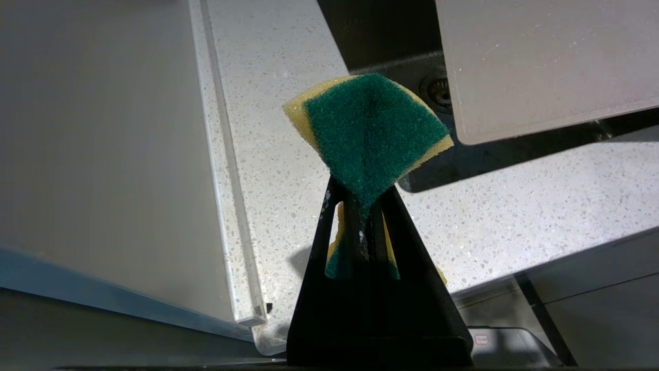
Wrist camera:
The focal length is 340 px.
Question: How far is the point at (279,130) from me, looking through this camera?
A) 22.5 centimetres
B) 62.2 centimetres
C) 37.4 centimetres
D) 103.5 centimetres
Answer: C

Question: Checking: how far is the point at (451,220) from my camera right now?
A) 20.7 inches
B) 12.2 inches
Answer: B

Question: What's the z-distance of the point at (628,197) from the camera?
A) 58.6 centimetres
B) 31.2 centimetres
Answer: B

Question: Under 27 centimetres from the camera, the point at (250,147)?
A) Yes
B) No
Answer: B

